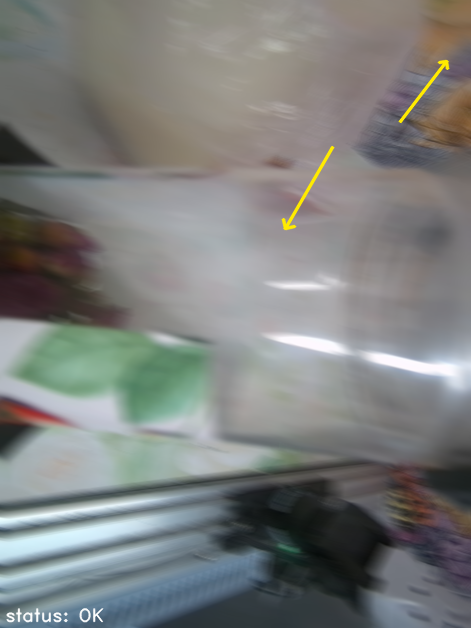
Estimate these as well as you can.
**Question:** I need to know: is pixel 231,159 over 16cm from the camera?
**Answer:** yes

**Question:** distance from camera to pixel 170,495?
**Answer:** approx. 35cm

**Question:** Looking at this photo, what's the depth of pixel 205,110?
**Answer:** approx. 17cm

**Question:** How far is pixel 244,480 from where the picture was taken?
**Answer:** approx. 41cm

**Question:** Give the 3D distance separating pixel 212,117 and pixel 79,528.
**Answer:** approx. 41cm

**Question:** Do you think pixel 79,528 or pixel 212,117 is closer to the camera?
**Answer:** pixel 212,117

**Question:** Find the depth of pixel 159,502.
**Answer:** approx. 35cm

